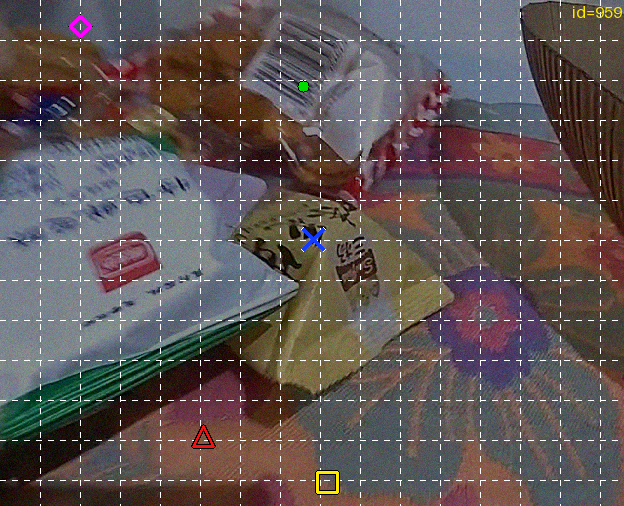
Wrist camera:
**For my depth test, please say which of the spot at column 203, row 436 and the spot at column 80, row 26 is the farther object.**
The farther one is the spot at column 80, row 26.

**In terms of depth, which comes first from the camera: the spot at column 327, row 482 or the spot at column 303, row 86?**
The spot at column 327, row 482 is nearer.

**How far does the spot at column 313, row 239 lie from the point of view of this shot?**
The spot at column 313, row 239 sits about 135 millimeters away.

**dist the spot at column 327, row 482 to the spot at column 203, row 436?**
Around 34 millimeters.

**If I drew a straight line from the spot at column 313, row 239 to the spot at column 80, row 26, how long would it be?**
Estimated: 396 millimeters.

